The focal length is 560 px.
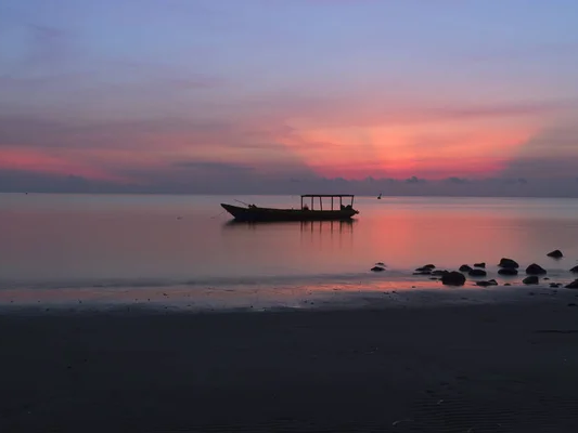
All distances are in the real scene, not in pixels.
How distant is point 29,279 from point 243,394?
18.6 m

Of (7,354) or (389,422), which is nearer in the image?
(389,422)

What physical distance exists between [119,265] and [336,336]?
19922mm

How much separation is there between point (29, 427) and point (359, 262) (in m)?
27.0

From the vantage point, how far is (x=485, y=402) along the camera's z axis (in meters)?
7.78

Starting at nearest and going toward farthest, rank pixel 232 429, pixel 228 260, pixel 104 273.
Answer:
pixel 232 429
pixel 104 273
pixel 228 260

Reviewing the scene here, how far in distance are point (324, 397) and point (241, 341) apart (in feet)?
11.6

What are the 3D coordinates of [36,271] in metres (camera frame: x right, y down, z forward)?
(-12.10, 2.62, 26.53)

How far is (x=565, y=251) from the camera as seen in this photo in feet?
128

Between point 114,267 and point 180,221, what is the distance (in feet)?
149

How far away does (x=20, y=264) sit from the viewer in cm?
2889

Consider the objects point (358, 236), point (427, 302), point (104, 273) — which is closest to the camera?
point (427, 302)

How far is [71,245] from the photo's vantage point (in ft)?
128

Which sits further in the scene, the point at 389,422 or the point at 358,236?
the point at 358,236

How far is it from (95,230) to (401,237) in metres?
29.1

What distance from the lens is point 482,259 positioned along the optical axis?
115ft

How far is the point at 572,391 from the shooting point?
27.0 feet

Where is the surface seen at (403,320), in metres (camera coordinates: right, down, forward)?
(2.74, 2.50, 13.44)

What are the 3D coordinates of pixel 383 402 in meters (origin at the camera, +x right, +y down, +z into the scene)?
(1.30, 2.56, 7.75)

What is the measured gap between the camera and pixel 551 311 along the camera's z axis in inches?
582

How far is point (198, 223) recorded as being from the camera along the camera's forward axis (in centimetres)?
6869

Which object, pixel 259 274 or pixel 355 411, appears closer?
pixel 355 411

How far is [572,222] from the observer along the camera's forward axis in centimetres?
7816
